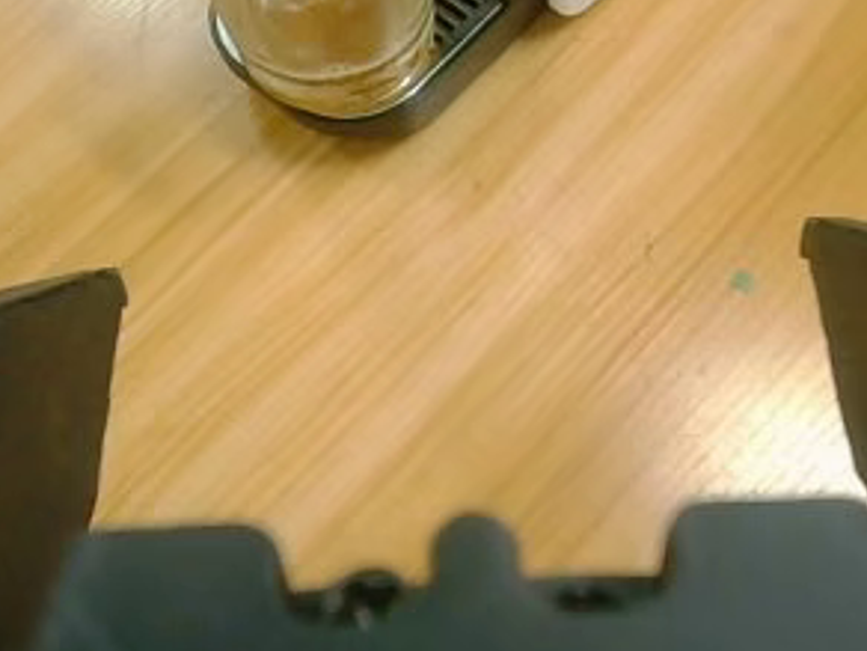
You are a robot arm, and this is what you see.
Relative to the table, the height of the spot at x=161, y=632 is 20.9 centimeters.
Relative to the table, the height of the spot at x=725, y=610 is 20.9 centimeters.
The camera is 26.3 centimeters above the table.
